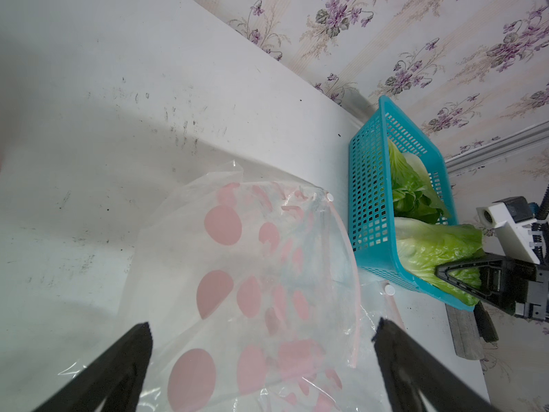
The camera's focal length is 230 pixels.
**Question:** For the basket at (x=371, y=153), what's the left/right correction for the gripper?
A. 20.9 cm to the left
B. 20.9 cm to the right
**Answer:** B

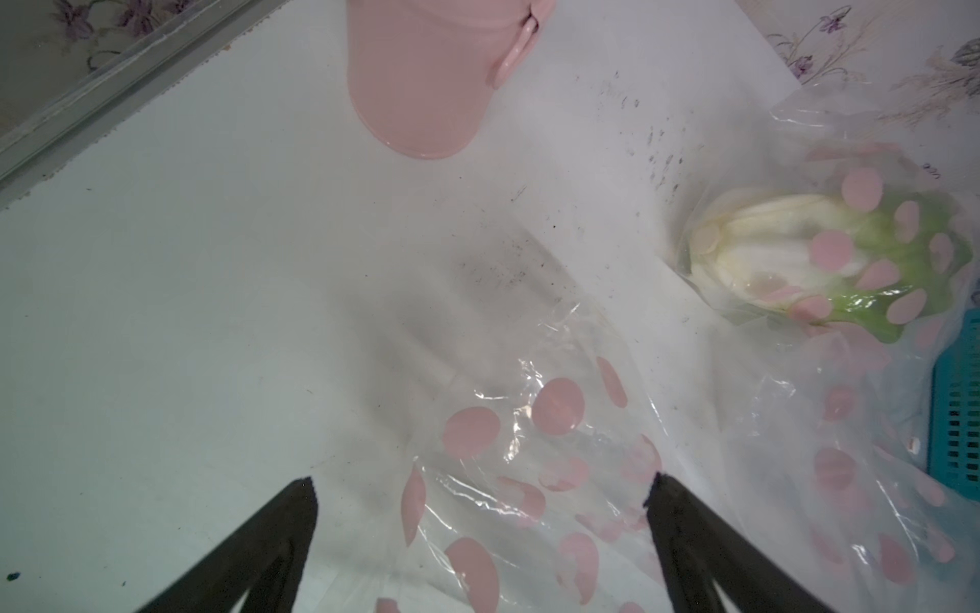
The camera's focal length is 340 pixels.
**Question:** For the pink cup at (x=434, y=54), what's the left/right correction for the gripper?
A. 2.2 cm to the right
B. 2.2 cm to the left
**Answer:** B

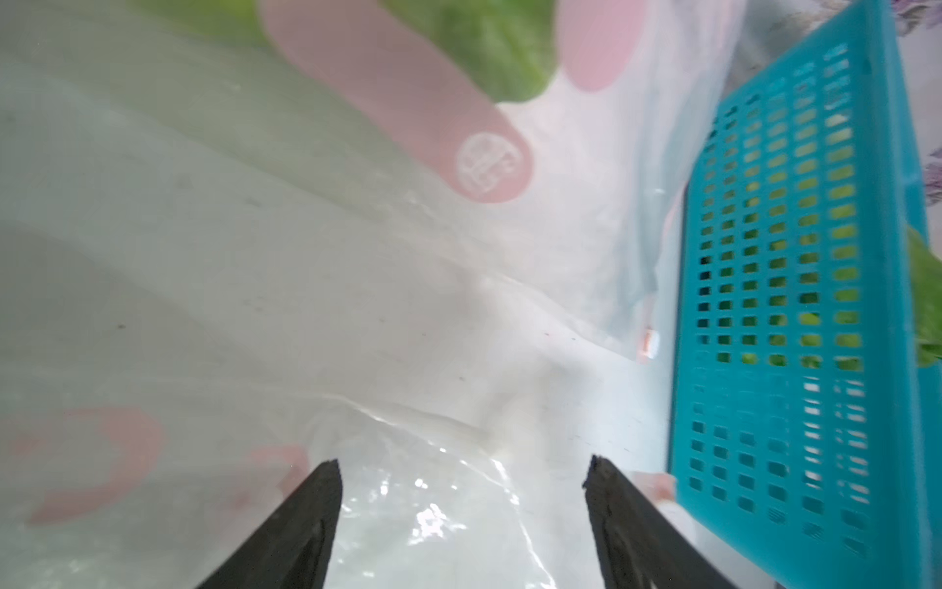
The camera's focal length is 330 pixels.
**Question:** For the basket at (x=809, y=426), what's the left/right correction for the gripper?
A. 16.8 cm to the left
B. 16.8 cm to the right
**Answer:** B

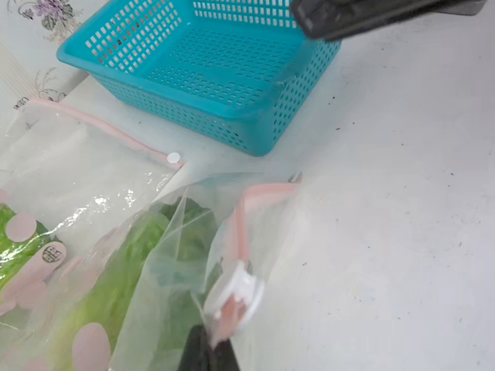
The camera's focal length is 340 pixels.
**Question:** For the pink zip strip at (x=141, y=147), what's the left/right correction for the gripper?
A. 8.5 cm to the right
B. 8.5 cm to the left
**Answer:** B

